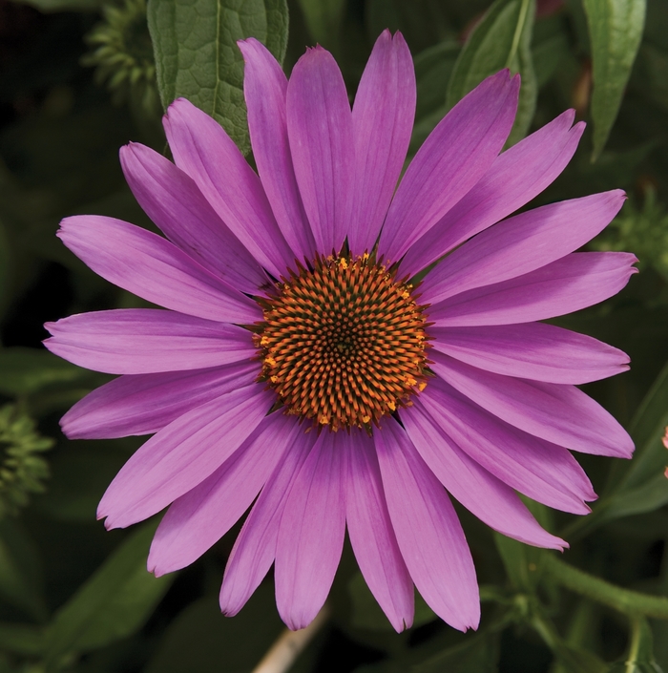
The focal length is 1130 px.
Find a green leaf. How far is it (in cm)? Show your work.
Location: (109, 600)
Opposite edges: (52, 662), (156, 522)
Size in the image = √((156 − 52)² + (662 − 522)²) = 174 px
True size ≈ 3.3 cm
Distance from the camera = focal length × true size ÷ size in the image = 1130 × 3.3 ÷ 174 = 21.4 cm
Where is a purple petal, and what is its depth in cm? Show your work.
Location: (381, 136)
Opposite edges: (362, 252), (398, 32)
Size in the image = √((398 − 362)² + (252 − 32)²) = 223 px
True size ≈ 3.5 cm
Distance from the camera = focal length × true size ÷ size in the image = 1130 × 3.5 ÷ 223 = 17.7 cm
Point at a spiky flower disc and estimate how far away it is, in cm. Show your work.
Location: (344, 342)
Opposite edges: (324, 258), (365, 426)
Size in the image = √((365 − 324)² + (426 − 258)²) = 173 px
True size ≈ 3.1 cm
Distance from the camera = focal length × true size ÷ size in the image = 1130 × 3.1 ÷ 173 = 20.2 cm
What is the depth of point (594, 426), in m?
0.181
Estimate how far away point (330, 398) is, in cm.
20.2
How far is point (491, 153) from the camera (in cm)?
17.7
